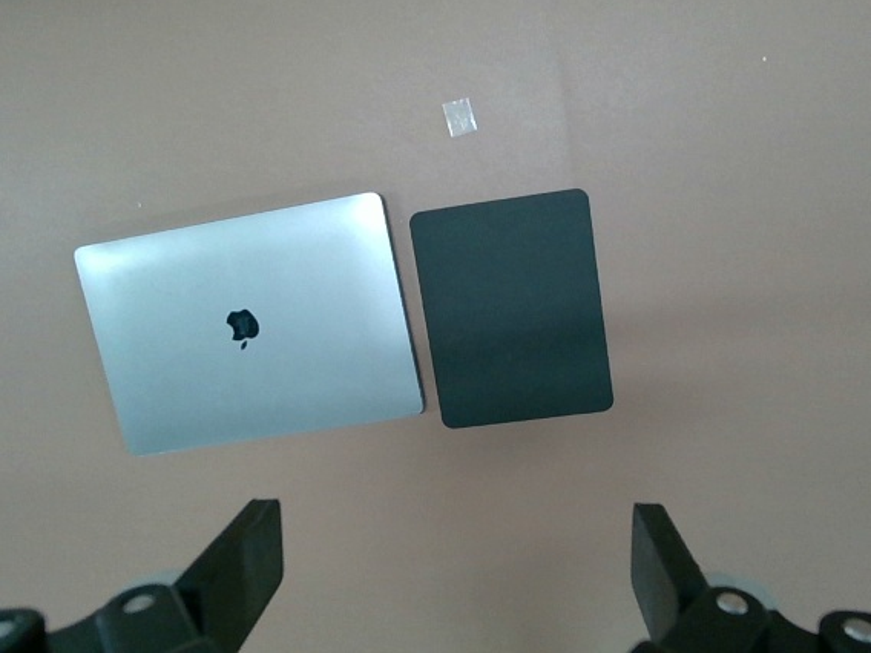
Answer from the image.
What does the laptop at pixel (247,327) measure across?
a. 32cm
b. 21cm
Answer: b.
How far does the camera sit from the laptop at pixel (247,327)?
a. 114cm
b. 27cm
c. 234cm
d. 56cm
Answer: d.
